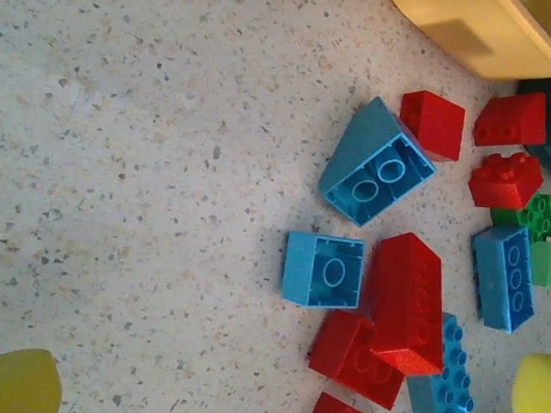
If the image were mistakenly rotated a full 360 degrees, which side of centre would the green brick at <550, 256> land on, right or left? right
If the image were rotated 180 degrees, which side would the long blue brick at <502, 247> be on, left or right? left
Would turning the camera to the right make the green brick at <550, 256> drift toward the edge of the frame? no
